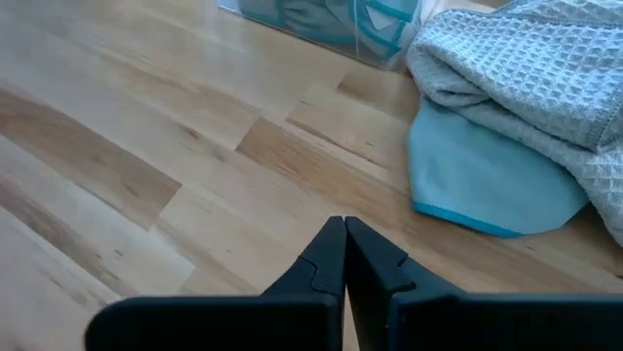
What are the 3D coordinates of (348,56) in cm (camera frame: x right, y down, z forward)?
(3.0, -11.2, 29.3)

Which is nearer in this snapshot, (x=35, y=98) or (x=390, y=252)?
(x=390, y=252)

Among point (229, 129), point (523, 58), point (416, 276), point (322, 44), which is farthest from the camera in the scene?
point (322, 44)

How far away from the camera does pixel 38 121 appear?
28.6 cm

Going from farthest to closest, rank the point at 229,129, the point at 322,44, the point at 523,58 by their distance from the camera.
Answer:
the point at 322,44 > the point at 229,129 > the point at 523,58

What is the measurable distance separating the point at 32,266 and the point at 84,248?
38 millimetres

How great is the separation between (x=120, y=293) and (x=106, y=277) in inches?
0.68

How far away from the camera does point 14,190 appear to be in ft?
0.847

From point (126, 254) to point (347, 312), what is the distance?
0.165 meters

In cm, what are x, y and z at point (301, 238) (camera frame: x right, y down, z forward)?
(-1.1, 4.4, 22.7)

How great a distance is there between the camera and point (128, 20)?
1.092 feet

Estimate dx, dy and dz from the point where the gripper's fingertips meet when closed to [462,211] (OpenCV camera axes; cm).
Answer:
(8.7, 0.4, 10.1)

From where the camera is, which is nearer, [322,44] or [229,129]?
[229,129]

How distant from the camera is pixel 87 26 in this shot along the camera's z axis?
333 mm

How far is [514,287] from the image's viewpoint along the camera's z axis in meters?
0.205

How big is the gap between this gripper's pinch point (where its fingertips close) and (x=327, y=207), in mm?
127

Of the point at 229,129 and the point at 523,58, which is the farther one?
the point at 229,129

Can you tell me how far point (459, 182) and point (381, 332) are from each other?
174mm

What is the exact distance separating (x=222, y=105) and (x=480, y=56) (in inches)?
8.17

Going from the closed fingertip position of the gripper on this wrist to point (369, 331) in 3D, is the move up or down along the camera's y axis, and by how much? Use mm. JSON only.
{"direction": "down", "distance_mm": 18}

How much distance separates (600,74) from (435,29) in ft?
0.363

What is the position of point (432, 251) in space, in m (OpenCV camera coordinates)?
(0.081, 0.051, 0.218)

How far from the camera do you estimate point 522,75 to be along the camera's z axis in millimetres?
199

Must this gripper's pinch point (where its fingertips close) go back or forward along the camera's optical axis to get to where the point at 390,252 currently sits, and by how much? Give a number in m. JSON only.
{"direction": "back", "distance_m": 0.032}

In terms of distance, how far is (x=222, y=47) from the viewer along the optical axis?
30.8 cm

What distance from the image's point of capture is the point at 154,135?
0.892 ft

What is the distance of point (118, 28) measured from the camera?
329 mm
